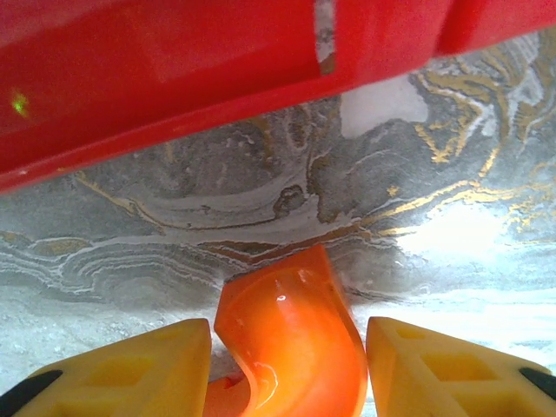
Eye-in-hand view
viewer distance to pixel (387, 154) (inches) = 3.4
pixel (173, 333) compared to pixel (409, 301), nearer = pixel (173, 333)
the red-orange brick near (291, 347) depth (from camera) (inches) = 3.5
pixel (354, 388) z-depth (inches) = 3.5
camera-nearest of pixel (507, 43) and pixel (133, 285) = pixel (507, 43)
